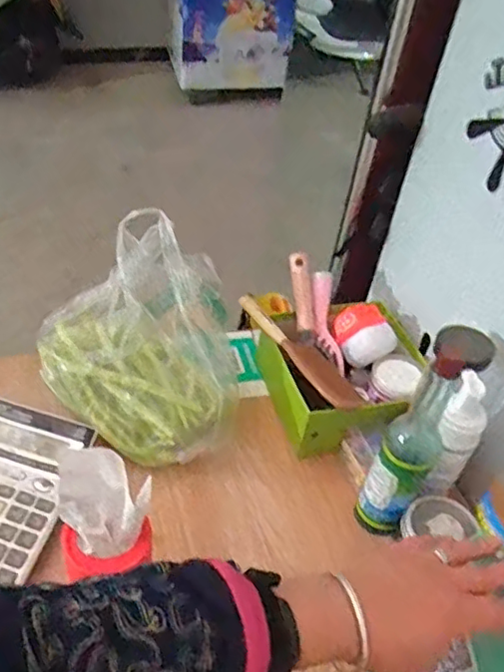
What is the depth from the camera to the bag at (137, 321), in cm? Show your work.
Edge pixels: (55, 311), (211, 445)
Actual span across the line of sight ≈ 23.9 cm
Span in the image = √((211 - 55)² + (445 - 311)²) = 206 px
Focal length ≈ 600 px
Depth = focal length · actual span / span in the image = 600 · 23.9 / 206 = 69.6 cm
